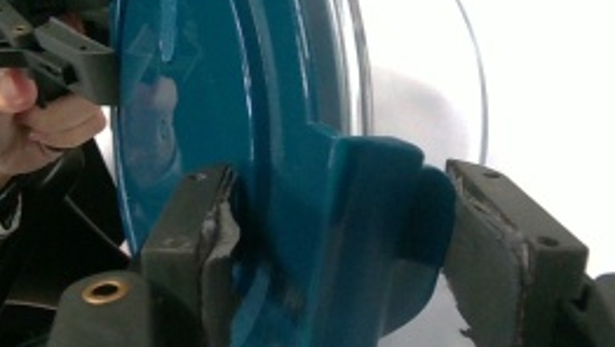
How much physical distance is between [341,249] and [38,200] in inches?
15.02

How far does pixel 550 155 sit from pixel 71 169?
360 millimetres

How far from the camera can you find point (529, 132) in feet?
0.536

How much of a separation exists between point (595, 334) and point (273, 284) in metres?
0.054

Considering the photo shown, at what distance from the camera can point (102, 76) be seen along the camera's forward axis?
186 mm

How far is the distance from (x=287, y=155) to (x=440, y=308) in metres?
0.096

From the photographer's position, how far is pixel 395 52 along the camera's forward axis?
183 millimetres

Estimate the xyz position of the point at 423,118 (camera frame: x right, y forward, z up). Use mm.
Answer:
(39, 171, 18)

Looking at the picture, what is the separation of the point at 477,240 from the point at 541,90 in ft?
0.340

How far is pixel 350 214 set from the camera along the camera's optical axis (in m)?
0.083

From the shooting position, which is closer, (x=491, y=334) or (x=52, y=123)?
(x=491, y=334)

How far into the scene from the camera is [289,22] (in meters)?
0.088

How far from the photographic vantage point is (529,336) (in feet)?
0.236

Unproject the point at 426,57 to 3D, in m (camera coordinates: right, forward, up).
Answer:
(0.041, 0.180, 0.041)

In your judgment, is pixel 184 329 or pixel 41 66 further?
pixel 41 66

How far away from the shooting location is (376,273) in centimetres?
9.0

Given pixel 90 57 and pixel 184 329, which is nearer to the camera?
pixel 184 329

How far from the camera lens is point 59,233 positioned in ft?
1.444

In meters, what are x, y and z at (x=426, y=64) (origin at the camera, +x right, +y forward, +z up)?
(0.041, 0.178, 0.038)

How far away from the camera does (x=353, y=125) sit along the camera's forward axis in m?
0.091

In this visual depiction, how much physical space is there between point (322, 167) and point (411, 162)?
1.5cm

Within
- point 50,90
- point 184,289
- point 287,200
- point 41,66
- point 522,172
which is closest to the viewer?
point 184,289

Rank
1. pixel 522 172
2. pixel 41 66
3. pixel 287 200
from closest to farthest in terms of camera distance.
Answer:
pixel 287 200 → pixel 522 172 → pixel 41 66
